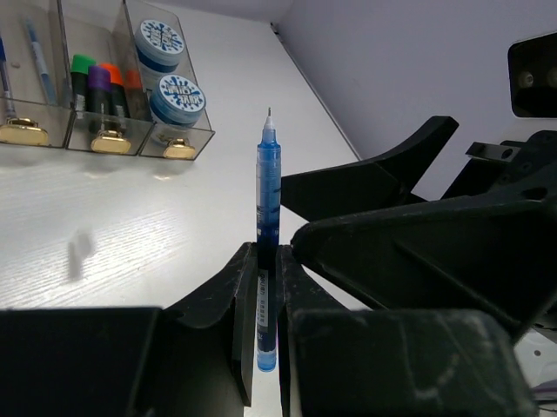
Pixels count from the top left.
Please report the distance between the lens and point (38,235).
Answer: I'd say 12.7 in.
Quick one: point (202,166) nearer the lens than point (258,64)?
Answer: yep
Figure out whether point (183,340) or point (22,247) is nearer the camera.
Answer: Point (183,340) is in front.
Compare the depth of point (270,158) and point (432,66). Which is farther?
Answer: I think point (432,66).
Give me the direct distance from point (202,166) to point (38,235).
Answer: Close to 8.6 in.
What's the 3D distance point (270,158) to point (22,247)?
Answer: Best guess: 11.8 in.
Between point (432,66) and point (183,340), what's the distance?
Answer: I'd say 29.8 in.
